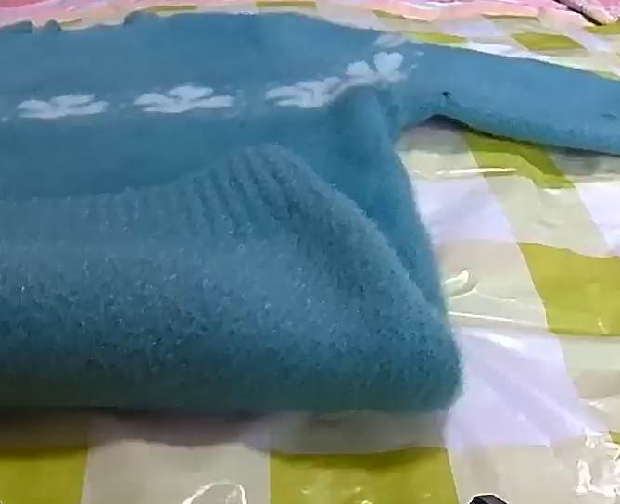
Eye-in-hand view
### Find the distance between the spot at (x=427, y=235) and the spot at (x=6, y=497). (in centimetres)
about 18.8 centimetres

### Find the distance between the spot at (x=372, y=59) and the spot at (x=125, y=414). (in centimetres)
about 30.2 centimetres

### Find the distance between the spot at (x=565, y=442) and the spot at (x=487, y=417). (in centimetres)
about 2.7 centimetres

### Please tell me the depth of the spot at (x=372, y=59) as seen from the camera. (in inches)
about 16.9 inches

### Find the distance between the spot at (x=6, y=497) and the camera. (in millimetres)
about 176 millimetres

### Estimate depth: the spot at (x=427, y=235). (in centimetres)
about 28.3 centimetres

